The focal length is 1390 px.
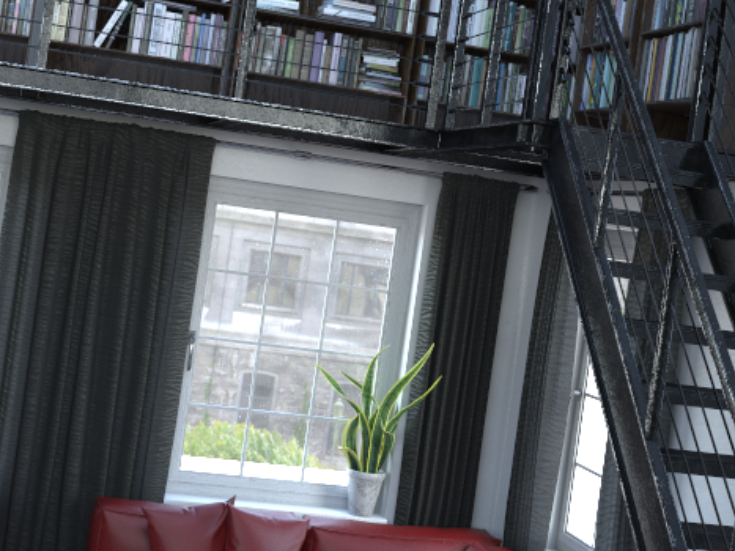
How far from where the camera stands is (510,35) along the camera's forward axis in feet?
22.5

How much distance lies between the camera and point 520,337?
7.26 metres

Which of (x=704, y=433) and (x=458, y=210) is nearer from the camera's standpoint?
(x=704, y=433)

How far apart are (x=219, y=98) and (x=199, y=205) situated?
3.21 ft

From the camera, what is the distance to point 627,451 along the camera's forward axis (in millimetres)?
4146

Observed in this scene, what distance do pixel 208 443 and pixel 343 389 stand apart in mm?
743

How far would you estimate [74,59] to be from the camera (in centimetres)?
660

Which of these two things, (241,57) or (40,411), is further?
(40,411)

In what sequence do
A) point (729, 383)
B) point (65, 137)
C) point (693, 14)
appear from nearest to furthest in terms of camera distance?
point (729, 383)
point (693, 14)
point (65, 137)

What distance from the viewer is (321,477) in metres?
7.20

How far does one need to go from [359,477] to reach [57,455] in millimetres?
1497

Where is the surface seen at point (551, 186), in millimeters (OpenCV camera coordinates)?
(652, -316, 4959)

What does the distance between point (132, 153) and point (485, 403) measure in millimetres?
2180

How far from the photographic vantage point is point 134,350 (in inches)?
263

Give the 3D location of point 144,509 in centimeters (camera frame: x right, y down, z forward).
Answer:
(-101, 106, 634)

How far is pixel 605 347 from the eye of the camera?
4378mm

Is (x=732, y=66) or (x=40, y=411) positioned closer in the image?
(x=732, y=66)

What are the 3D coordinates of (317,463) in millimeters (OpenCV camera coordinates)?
(-260, 961, 7189)

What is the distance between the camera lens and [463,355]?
7054 millimetres

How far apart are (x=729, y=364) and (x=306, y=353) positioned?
12.1ft

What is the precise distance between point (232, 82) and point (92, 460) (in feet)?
6.31

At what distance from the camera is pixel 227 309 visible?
702cm

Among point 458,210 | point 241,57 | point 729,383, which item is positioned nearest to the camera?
point 729,383
